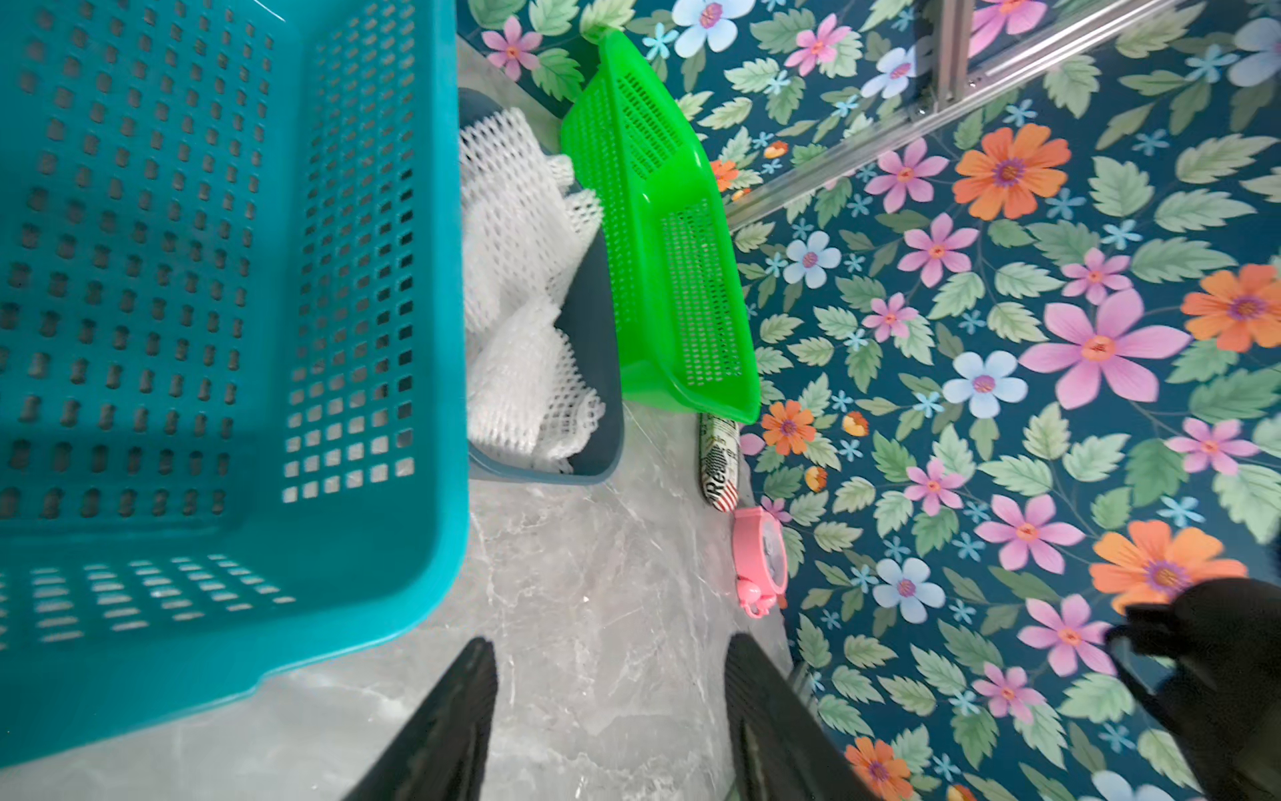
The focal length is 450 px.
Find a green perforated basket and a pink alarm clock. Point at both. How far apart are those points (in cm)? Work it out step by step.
Green perforated basket: pixel (678, 215), depth ≈ 64.4 cm
Pink alarm clock: pixel (758, 532), depth ≈ 61.5 cm
Offset in the image plane ≈ 43.3 cm
Depth offset = 64.4 - 61.5 = 2.9 cm
Distance = sqrt(offset in the image plane^2 + depth offset^2) = sqrt(43.3^2 + 2.9^2) = 43.4 cm
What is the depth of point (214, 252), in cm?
21.1
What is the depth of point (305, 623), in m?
0.123
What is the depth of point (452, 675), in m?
0.081
